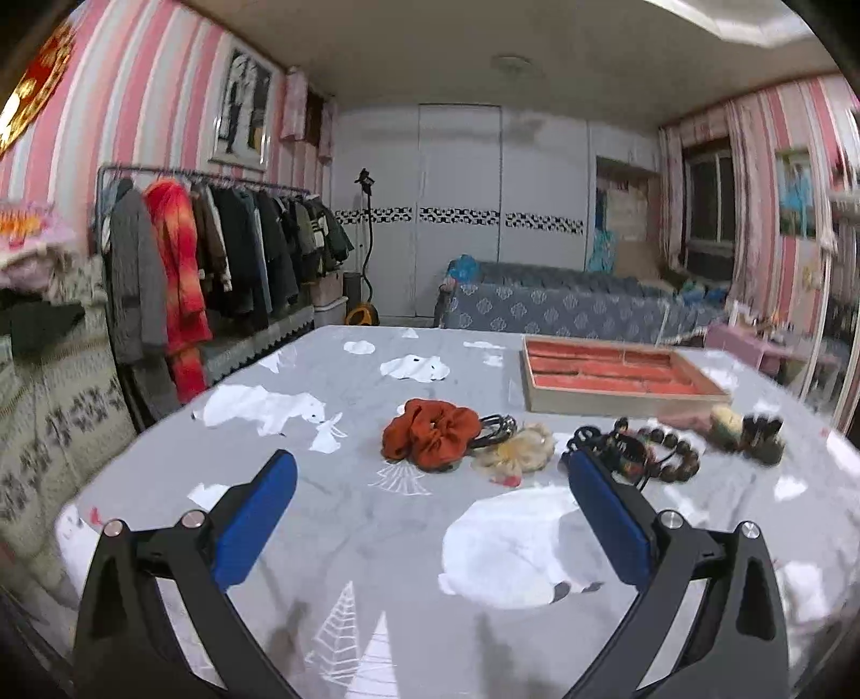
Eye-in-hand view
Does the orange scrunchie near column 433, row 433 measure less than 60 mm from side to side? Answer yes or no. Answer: No.
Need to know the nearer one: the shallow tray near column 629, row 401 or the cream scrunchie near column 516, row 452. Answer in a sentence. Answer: Depth-wise, of the shallow tray near column 629, row 401 and the cream scrunchie near column 516, row 452, the nearer is the cream scrunchie.
